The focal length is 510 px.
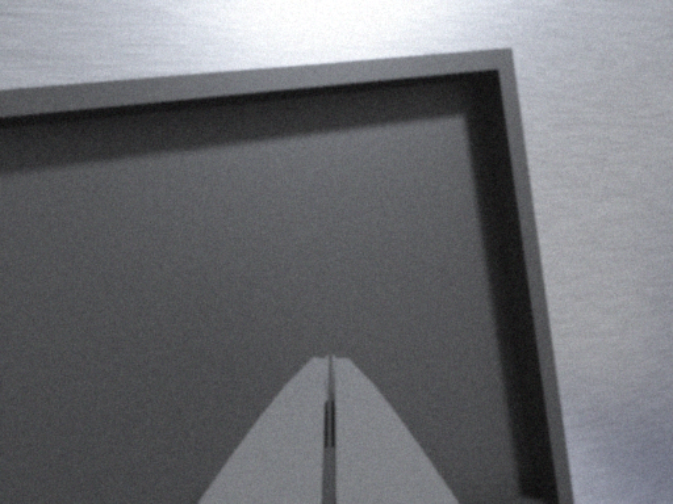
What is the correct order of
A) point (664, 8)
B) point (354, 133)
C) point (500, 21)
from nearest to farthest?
point (354, 133) < point (500, 21) < point (664, 8)

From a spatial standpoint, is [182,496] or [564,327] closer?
[182,496]

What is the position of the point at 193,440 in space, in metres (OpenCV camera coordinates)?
(-0.049, 0.064, 0.174)

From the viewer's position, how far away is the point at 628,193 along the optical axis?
236 mm

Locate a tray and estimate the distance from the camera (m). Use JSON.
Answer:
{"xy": [268, 271], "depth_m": 0.180}

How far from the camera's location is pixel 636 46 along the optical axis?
0.23 m

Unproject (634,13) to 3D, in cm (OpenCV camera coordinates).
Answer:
(13.6, -10.9, 23.3)

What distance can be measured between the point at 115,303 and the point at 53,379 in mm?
29

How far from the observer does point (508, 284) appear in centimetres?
21.0

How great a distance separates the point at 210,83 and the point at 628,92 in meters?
0.19

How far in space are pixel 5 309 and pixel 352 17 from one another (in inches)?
6.03

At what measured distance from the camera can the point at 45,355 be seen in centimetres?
15.9

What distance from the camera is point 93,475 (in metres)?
0.16

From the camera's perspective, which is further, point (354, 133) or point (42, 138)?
point (354, 133)

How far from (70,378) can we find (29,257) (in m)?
0.04

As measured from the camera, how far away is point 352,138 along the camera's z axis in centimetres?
18.9

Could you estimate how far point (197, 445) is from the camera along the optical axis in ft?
0.57

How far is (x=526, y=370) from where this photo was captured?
0.689ft
